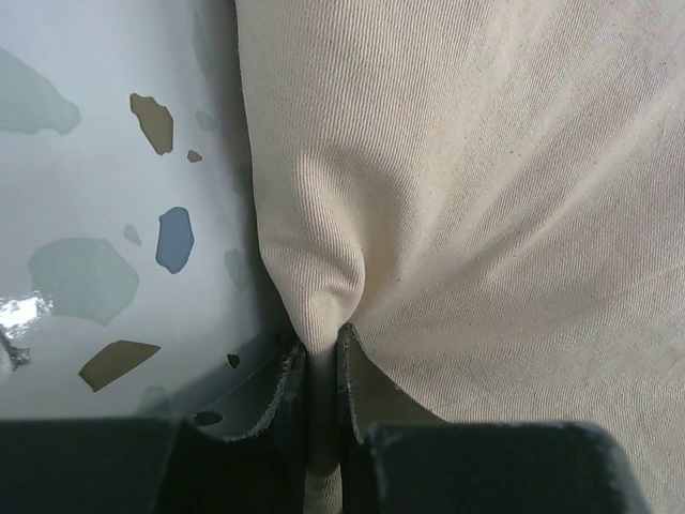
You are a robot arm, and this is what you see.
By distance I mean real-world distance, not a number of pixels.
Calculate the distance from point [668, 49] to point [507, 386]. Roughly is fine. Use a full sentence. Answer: Between point [668, 49] and point [507, 386], the distance is 0.13 m.
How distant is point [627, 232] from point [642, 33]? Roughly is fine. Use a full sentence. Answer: The estimated distance from point [627, 232] to point [642, 33] is 0.07 m.
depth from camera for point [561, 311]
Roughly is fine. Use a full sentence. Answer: The distance between the camera and point [561, 311] comes out to 0.16 m.
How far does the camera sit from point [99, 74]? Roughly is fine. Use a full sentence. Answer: The distance between the lens and point [99, 74] is 0.08 m.
